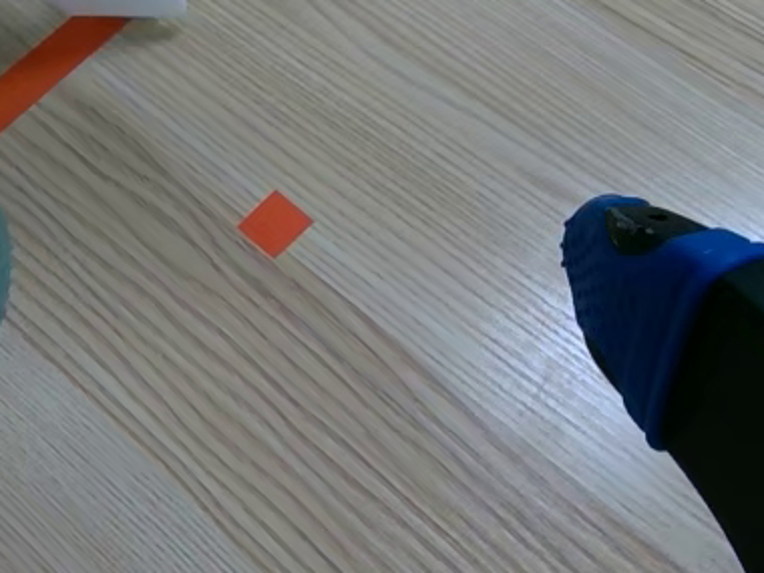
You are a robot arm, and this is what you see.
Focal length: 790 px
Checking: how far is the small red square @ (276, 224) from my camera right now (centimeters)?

28.7

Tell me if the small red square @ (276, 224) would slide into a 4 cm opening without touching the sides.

Yes.

